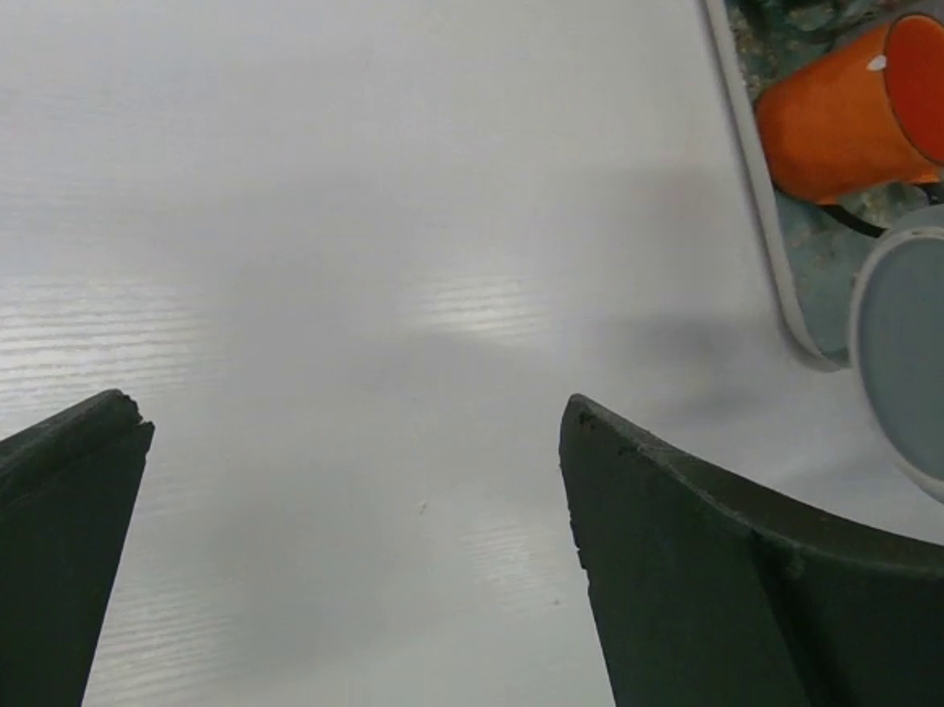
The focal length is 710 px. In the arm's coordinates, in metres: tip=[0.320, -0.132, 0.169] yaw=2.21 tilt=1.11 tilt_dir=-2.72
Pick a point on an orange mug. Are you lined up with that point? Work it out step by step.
Orange mug: pixel (868, 120)
Spot straight below the gripper: (207, 426)
Error right in the picture ≈ 0.334 m
Error up in the picture ≈ 0.171 m
Picture right, in the arm's axes = (cos(yaw), sin(yaw)) = (cos(2.21), sin(2.21)) = (-0.597, 0.803)
Picture up, in the arm's axes = (-sin(yaw), cos(yaw)) = (-0.803, -0.597)
Move = error right × picture right + error up × picture up = 0.334 × (-0.597, 0.803) + 0.171 × (-0.803, -0.597) = (-0.337, 0.166) m
Goal = tip + move = (0.320, -0.132) + (-0.337, 0.166) = (-0.017, 0.034) m
Length of the move = √((-0.337)² + 0.166²) = 0.376 m
Lined up (within 0.02 m)? 0.376 ≥ 0.02, so no
